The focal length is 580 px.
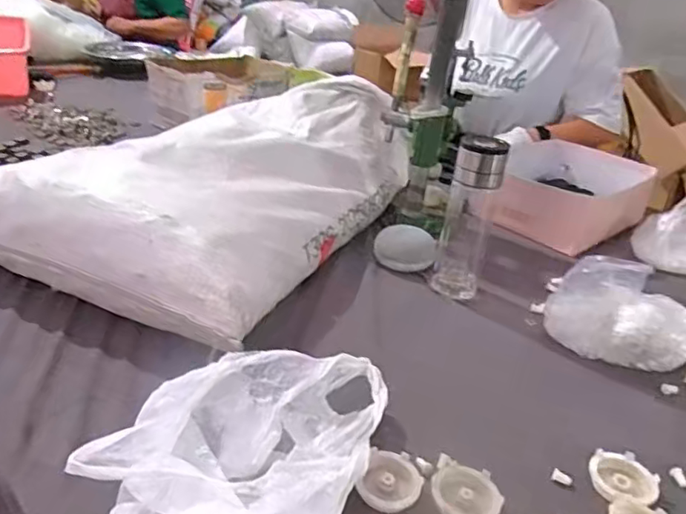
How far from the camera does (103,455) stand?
1.437 feet

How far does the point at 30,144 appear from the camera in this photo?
1189mm

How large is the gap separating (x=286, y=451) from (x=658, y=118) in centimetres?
262.1

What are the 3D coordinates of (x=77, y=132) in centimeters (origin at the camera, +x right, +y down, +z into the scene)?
(-59.4, -27.9, 127.8)

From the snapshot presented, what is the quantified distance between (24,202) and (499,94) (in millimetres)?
1015

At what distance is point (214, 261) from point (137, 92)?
115.2cm

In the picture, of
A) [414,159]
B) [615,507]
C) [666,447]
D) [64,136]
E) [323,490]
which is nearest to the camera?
[323,490]

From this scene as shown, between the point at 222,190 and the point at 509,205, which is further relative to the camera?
the point at 509,205

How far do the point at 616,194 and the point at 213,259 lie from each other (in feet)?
2.571

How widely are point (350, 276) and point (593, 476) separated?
412 millimetres

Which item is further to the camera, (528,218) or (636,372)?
(528,218)

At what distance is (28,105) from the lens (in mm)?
1423

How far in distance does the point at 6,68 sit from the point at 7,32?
90 mm

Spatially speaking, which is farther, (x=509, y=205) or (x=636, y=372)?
(x=509, y=205)

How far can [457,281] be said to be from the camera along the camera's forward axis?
0.854 m

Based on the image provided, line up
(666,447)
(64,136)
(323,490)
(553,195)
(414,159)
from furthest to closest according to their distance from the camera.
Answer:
(64,136) > (553,195) > (414,159) > (666,447) > (323,490)

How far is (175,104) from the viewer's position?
1300mm

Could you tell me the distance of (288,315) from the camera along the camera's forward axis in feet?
2.393

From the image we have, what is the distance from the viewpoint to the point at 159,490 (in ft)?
1.486

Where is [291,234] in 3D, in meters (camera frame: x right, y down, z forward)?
(-0.065, -0.029, 0.737)

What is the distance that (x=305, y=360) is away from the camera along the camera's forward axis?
537 mm

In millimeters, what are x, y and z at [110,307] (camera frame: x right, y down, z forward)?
(-280, 61, 691)

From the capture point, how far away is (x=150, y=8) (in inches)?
96.46
